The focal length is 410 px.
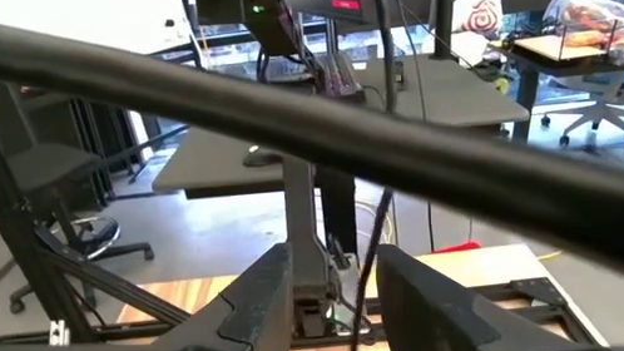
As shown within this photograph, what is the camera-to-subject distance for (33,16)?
82.64 inches

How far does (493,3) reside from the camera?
8.919 feet

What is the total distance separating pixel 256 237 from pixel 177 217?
22.92 inches

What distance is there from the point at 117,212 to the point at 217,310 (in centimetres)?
280.5

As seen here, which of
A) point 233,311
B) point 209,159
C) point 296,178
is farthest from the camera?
point 209,159

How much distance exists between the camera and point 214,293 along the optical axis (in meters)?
0.74

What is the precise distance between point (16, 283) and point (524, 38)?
2.95m

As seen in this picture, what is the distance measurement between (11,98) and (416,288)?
2582 mm

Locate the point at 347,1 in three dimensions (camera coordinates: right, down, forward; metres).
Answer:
(0.073, -0.359, 0.851)

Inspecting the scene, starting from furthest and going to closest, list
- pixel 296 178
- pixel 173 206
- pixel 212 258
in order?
1. pixel 173 206
2. pixel 212 258
3. pixel 296 178

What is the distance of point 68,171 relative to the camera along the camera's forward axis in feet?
5.77

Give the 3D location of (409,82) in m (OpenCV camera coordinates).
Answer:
(0.242, -0.233, 1.029)

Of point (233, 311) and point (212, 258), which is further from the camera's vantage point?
point (212, 258)

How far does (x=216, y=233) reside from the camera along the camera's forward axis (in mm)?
2253

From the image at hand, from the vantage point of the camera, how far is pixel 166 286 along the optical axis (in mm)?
771

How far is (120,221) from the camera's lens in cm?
247.0

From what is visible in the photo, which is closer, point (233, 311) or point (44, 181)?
point (233, 311)

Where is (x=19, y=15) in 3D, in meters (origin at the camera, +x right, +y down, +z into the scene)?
(-1.512, -0.824, 2.045)

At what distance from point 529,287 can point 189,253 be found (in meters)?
1.79

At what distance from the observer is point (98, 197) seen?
2600 mm

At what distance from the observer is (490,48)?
98.49 inches

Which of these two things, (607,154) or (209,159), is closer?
(209,159)
